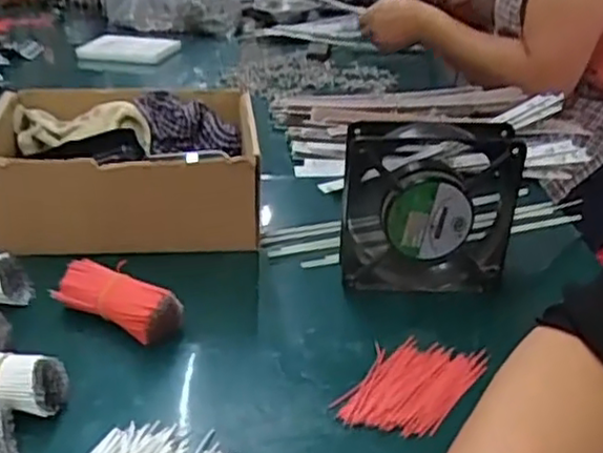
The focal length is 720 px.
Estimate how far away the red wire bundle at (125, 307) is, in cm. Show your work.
Edges: (65, 271), (179, 328)
Physical size ~ 8.8 cm
Apparent size = sqrt((179 - 65)**2 + (328 - 271)**2) = 127 px
Distance from the camera = focal length * physical size / apparent size = 720 * 8.8 / 127 = 49.9 cm
